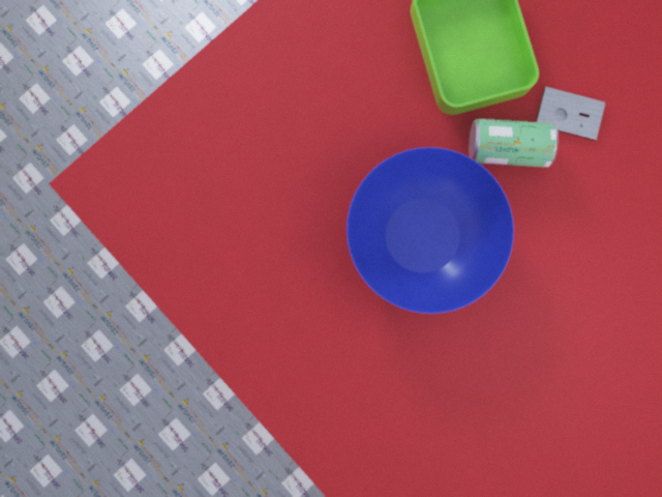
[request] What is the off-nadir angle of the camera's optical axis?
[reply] 5 deg
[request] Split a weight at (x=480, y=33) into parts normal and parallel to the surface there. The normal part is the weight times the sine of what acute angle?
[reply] 90 deg
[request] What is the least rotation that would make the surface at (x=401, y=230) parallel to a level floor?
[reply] 0 deg
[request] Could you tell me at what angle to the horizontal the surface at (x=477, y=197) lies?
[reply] 49 deg
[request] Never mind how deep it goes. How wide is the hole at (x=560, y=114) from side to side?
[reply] 21 mm
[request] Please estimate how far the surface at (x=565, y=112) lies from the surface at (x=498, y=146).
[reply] 149 mm
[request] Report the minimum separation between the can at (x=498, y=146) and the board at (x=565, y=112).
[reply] 9 mm
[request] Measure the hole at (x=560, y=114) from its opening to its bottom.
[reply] 9 mm
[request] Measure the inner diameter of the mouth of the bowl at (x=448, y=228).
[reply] 235 mm
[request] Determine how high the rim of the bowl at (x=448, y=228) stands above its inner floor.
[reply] 87 mm
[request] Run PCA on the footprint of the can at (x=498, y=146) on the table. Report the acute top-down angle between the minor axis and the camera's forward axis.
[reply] 4 deg
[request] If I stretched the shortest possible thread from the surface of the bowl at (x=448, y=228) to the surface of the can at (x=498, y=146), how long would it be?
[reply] 28 mm
